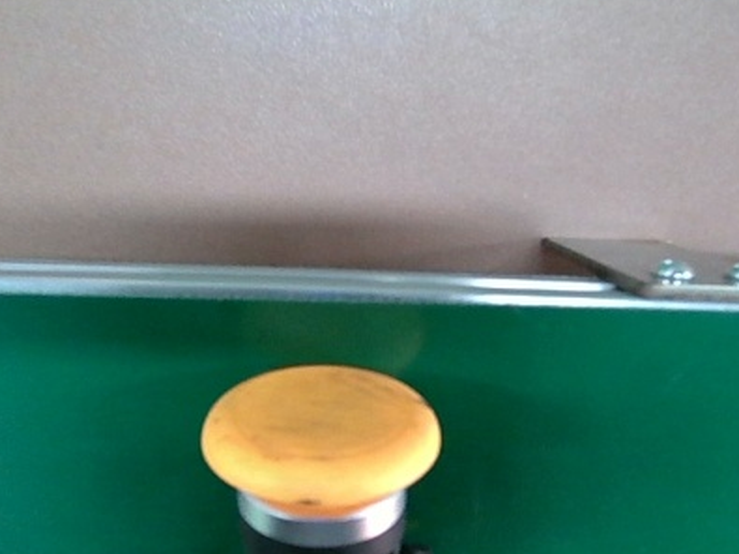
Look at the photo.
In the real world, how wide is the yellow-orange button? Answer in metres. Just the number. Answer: 0.040
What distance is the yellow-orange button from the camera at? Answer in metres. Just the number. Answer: 0.119
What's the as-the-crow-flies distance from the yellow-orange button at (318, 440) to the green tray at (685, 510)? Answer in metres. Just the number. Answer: 0.078
